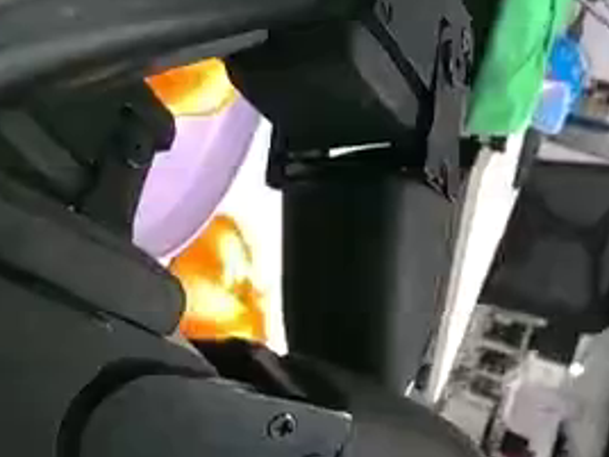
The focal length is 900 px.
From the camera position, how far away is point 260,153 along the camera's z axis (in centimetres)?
56.6

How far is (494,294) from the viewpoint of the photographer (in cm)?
249.1

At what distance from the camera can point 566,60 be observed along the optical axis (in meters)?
1.467

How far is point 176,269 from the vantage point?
478 millimetres

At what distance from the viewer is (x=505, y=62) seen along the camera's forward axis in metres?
1.036

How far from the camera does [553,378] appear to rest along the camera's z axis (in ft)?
18.317

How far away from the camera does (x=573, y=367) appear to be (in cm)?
557.2

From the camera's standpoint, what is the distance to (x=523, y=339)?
538.8 cm

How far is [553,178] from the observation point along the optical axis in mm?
2315
